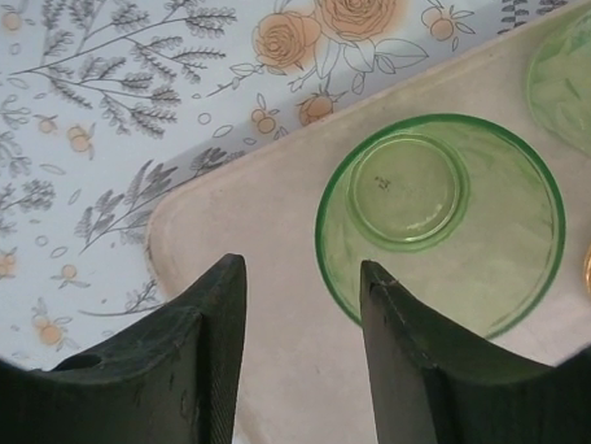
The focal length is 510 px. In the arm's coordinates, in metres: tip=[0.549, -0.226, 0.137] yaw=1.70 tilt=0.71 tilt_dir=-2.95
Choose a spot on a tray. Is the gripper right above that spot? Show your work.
Tray: pixel (263, 216)
Where the gripper would land: (317, 203)
Error right in the image ≈ -0.028 m
Error up in the image ≈ -0.006 m
Image right, in the arm's axes = (cos(yaw), sin(yaw)) = (cos(1.70), sin(1.70)) = (-0.129, 0.992)
Image up, in the arm's axes = (-sin(yaw), cos(yaw)) = (-0.992, -0.129)
Move = error right × image right + error up × image up = -0.028 × (-0.129, 0.992) + (-0.006) × (-0.992, -0.129) = (0.010, -0.027) m
Target = tip + move = (0.549, -0.226) + (0.010, -0.027) = (0.559, -0.253) m
Distance to move = √(0.010² + (-0.027)²) = 0.029 m
Lined up (within 0.02 m)? 0.029 ≥ 0.02, so no
